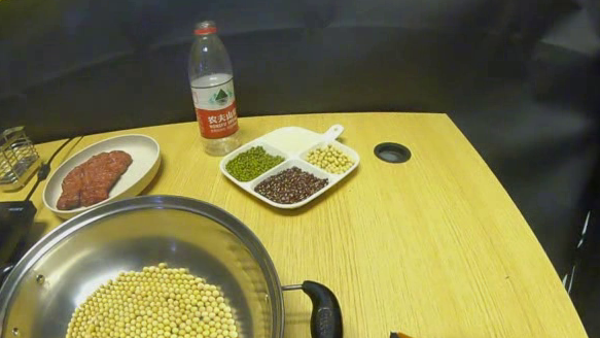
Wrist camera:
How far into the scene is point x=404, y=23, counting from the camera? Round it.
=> 0.49 m
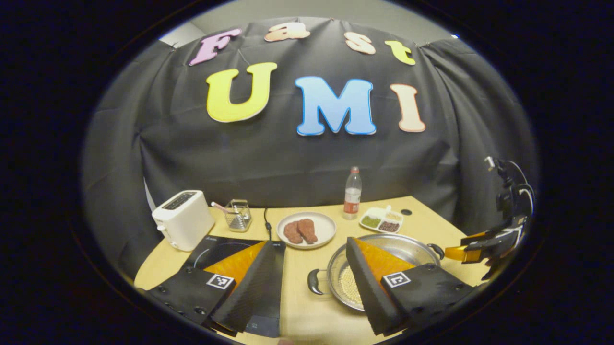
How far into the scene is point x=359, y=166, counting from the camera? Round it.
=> 0.66 m
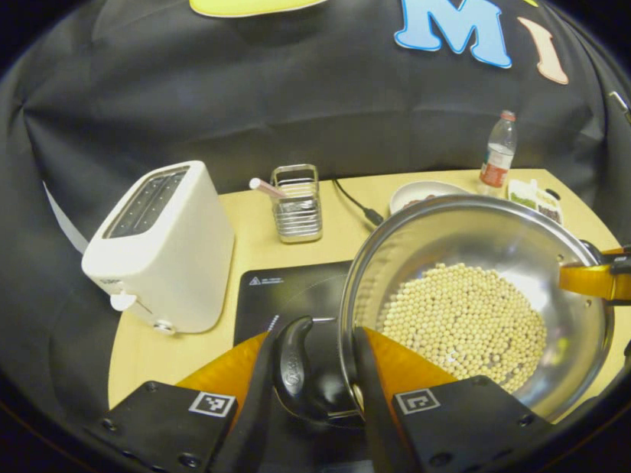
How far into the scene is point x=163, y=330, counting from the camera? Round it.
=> 0.25 m
